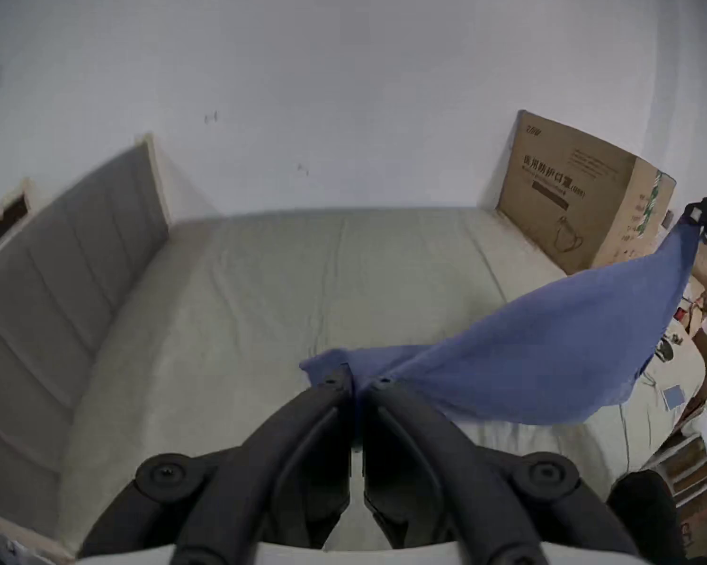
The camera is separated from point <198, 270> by 72 centimeters.
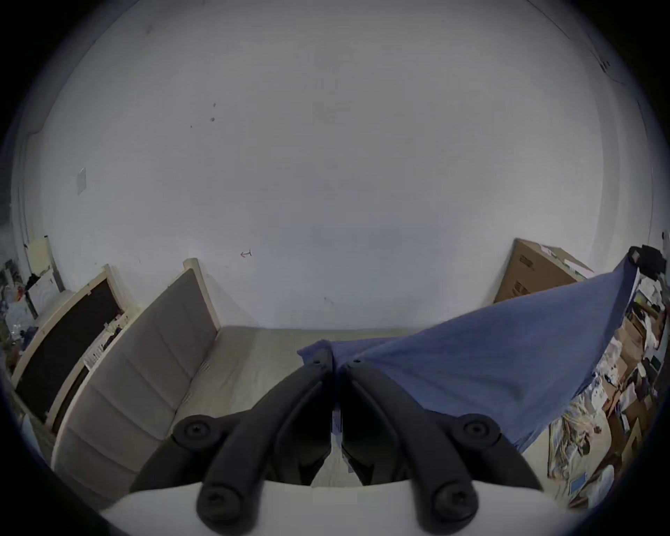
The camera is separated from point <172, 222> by 67 centimeters.
